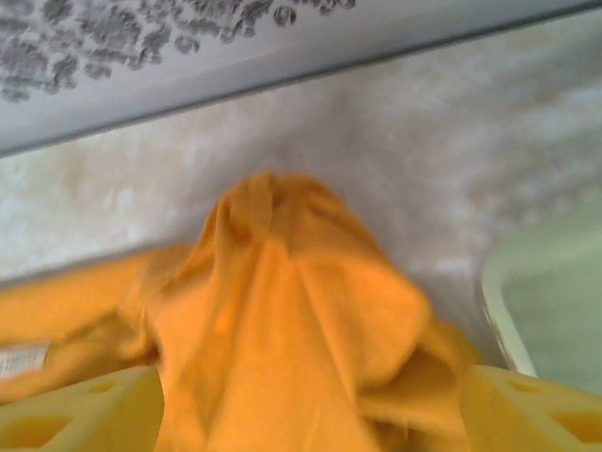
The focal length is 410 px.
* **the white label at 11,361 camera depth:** 27.4 centimeters
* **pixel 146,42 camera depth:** 23.4 centimeters
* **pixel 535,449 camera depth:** 6.5 centimeters
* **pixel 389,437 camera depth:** 18.0 centimeters
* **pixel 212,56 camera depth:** 25.1 centimeters
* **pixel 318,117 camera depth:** 25.8 centimeters
